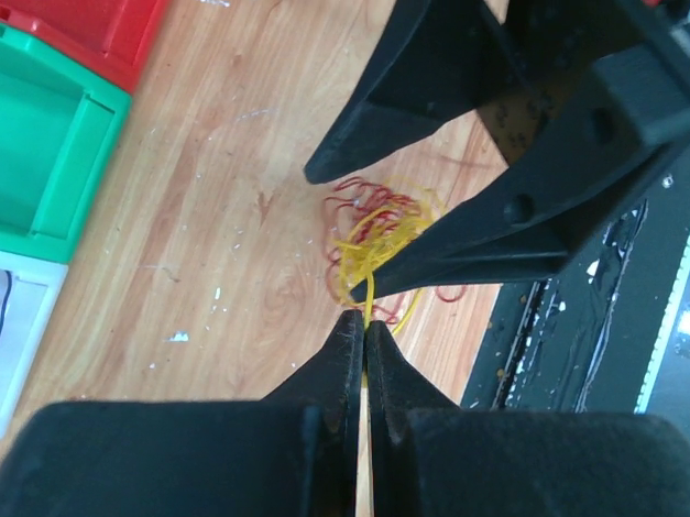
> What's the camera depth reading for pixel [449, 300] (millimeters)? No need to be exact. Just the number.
385
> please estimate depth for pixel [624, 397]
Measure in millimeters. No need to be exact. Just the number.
400
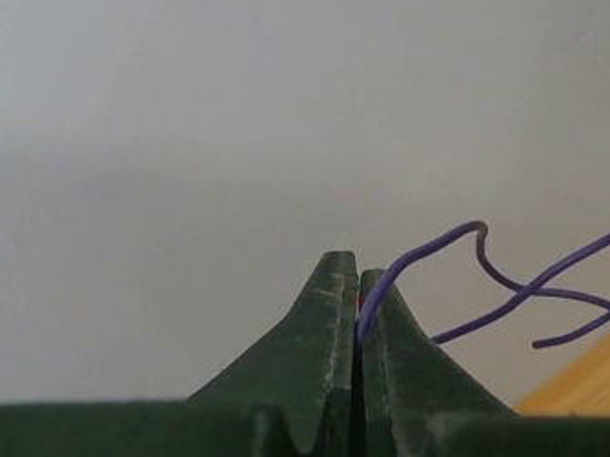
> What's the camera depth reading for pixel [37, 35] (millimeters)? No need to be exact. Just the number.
395
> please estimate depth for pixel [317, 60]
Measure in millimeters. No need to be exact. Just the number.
432
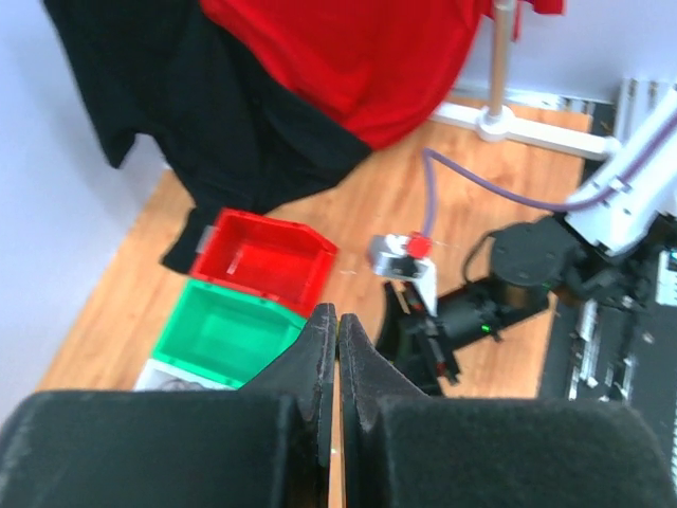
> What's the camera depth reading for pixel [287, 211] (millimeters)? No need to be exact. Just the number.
772
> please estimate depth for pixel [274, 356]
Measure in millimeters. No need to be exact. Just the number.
660
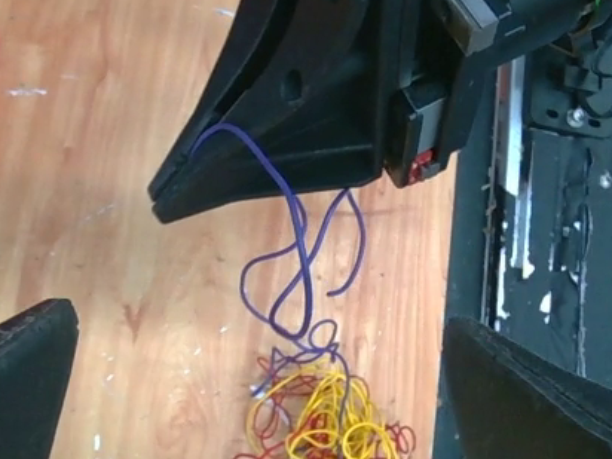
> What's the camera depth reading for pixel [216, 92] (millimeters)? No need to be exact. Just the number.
197
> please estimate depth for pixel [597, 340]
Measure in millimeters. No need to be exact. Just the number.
463
